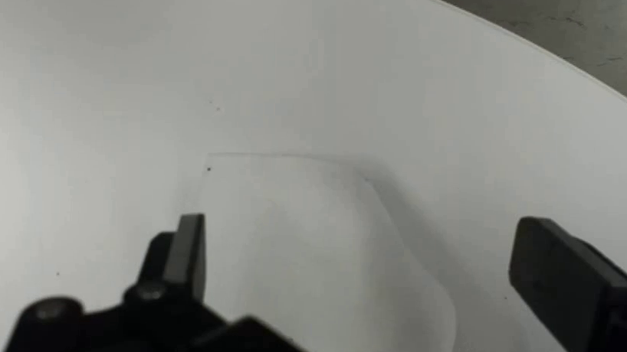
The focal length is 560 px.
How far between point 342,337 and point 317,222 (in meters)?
0.048

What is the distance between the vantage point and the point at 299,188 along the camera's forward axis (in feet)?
0.746

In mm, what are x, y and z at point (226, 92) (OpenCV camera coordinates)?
(-41, -40, 261)

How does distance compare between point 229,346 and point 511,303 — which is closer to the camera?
point 229,346

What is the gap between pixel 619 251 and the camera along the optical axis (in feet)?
0.814

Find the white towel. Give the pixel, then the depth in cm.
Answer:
[297, 232], 23.1 cm

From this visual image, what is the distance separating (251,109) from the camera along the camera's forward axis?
0.260m

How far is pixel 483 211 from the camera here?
252mm

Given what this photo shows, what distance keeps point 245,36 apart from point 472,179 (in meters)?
0.121

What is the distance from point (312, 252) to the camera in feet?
0.758

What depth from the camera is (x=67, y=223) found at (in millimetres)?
262

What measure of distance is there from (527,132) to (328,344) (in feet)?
0.407

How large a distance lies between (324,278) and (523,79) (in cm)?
12.2

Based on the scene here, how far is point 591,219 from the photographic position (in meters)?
0.250

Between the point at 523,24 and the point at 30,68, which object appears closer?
the point at 30,68

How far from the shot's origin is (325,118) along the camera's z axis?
25.8cm

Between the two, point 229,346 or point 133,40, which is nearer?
point 229,346

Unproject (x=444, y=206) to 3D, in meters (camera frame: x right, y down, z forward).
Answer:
(0.056, 0.013, 0.253)
